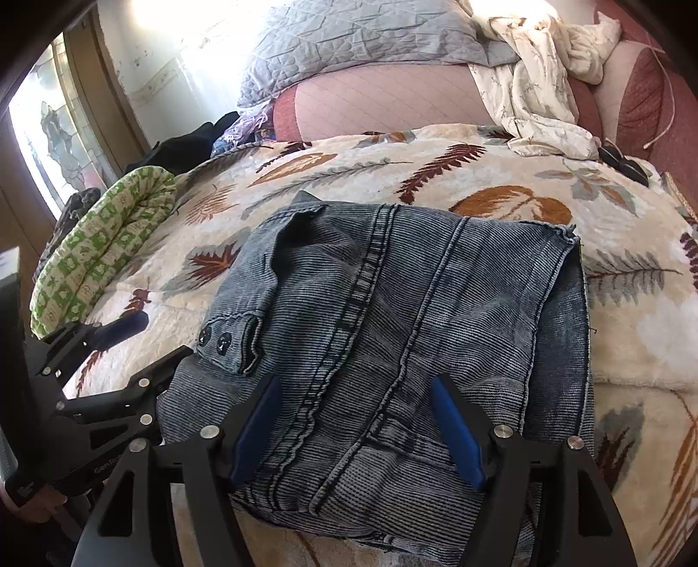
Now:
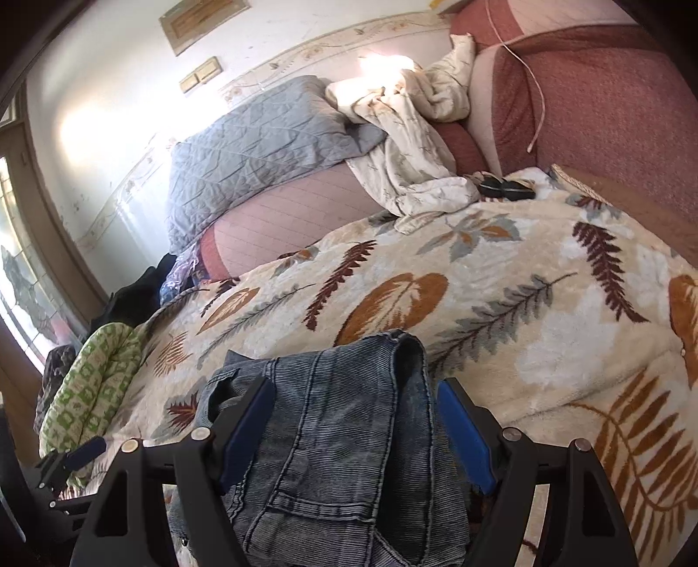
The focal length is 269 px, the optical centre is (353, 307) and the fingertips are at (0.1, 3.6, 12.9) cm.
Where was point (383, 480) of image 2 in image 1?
[524, 417]
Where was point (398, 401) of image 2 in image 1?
[541, 317]
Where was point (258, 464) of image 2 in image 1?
[356, 363]
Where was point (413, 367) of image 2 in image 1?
[569, 280]
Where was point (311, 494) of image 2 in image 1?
[430, 430]
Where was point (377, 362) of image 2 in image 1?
[536, 258]
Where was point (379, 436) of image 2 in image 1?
[521, 357]
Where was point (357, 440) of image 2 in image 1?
[496, 355]
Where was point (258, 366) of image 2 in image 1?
[362, 209]
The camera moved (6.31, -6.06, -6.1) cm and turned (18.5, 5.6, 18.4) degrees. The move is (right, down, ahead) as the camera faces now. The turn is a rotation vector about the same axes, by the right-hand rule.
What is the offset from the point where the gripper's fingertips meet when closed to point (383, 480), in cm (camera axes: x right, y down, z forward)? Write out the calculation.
In image 1: (524, 417)
Lens distortion: too large to triangulate
Estimated depth ≈ 13.6 cm
Right of the camera ≈ 1.8 cm
Down from the camera ≈ 10.4 cm
Offset = (right, down, depth) - fingertips = (1.8, 10.4, 13.6) - (0.1, 3.6, 12.9) = (1.7, 6.8, 0.7) cm
Between the fingers? no
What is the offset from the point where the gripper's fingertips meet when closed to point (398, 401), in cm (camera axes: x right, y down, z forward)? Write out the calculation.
In image 1: (541, 317)
Lens distortion: too large to triangulate
Estimated depth ≈ 19.6 cm
Right of the camera ≈ 3.5 cm
Down from the camera ≈ 7.3 cm
Offset = (right, down, depth) - fingertips = (3.5, 7.3, 19.6) - (0.1, 3.6, 12.9) = (3.4, 3.7, 6.7) cm
Between the fingers? no
